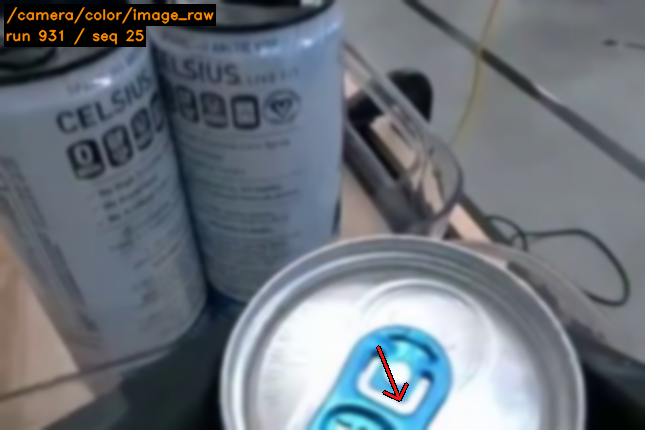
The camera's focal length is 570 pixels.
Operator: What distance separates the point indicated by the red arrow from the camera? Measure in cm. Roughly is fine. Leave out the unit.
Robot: 8
